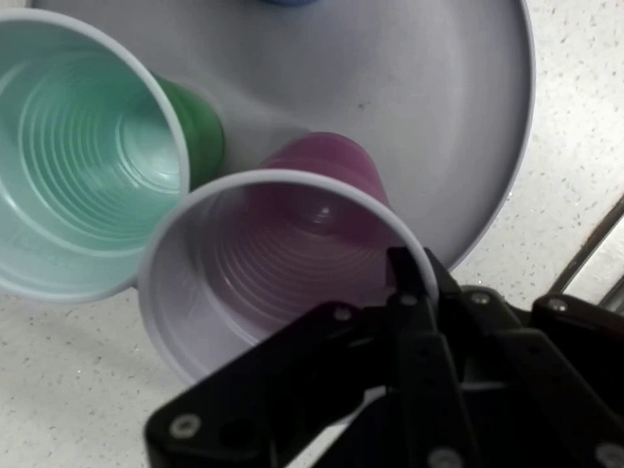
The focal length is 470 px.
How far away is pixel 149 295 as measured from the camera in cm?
15.2

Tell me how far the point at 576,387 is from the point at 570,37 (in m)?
0.233

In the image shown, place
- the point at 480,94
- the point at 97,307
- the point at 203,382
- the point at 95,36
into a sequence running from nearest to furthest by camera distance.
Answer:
1. the point at 203,382
2. the point at 95,36
3. the point at 480,94
4. the point at 97,307

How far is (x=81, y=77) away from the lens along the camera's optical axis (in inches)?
7.98

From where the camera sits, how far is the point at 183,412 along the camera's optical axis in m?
0.089

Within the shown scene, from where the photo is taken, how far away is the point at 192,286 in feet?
0.587

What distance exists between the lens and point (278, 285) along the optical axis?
214 mm

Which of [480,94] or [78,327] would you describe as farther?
[78,327]

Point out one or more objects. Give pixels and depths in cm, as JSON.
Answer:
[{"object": "green cup", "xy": [56, 169], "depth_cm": 21.5}, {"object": "pink cup", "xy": [283, 260], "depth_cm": 22.5}]

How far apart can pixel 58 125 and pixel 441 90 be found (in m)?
0.189

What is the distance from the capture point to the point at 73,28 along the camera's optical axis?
0.141 m

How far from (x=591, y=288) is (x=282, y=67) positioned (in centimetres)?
22.6

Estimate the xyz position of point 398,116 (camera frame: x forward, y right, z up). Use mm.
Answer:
(259, 48, 65)

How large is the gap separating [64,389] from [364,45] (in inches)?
11.08

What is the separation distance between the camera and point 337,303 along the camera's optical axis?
0.124 metres

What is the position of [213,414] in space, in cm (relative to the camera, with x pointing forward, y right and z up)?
(8.8, -1.8, -3.3)

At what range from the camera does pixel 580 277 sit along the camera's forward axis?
0.933ft

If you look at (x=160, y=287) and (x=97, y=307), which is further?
(x=97, y=307)
